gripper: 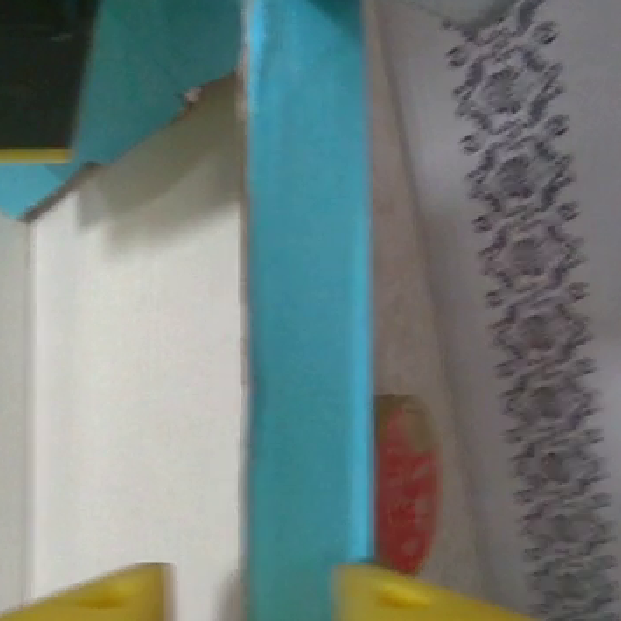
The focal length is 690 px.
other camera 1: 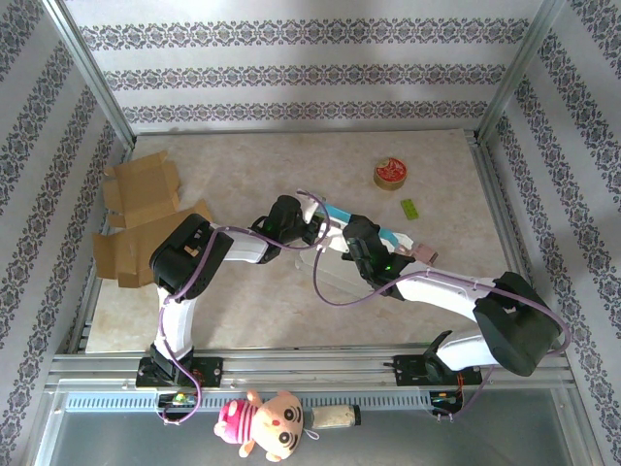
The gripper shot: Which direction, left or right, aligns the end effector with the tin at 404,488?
Right.
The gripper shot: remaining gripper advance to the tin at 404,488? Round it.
22 cm.
